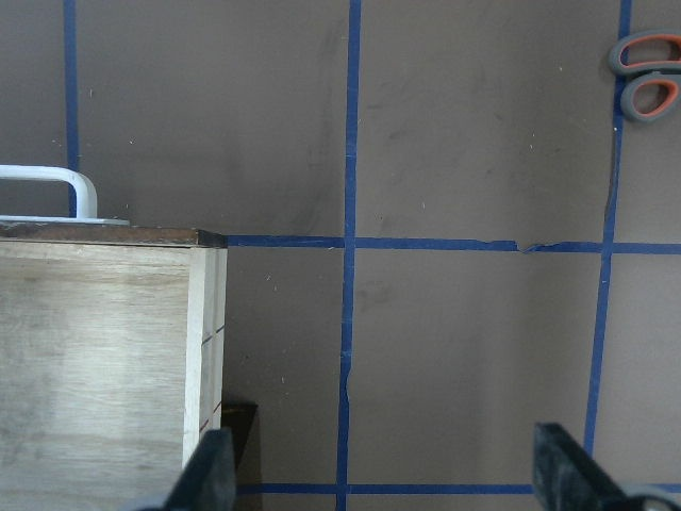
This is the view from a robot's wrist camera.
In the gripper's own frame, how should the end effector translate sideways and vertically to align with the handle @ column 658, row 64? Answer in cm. 26.1 cm right, 19.7 cm up
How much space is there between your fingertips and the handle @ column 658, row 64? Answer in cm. Approximately 43.9 cm
